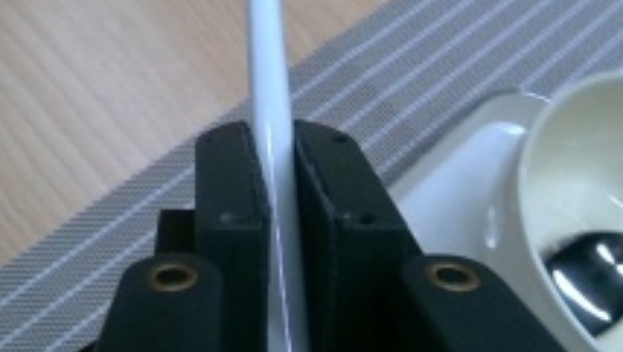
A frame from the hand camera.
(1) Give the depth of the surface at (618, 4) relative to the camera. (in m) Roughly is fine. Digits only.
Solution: 0.36
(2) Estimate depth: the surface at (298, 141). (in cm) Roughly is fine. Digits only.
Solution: 10
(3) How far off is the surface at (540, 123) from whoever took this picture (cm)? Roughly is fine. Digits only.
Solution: 23
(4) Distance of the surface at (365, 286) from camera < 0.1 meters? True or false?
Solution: True
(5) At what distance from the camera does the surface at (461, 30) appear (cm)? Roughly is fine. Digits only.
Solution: 33
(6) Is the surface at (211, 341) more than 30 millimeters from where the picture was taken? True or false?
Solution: True
